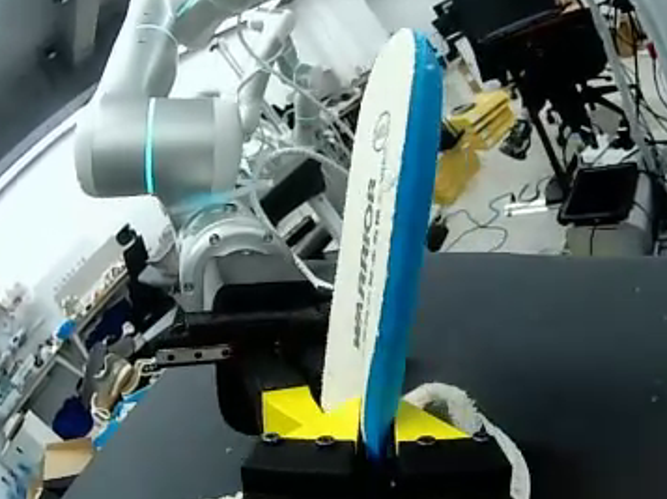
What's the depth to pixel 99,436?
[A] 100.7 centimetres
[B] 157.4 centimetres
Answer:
A
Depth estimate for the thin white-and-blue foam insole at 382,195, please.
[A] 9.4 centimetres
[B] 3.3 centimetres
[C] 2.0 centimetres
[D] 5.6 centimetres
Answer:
A
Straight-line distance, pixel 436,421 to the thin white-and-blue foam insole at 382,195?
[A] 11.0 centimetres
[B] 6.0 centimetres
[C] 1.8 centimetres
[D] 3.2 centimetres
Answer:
B
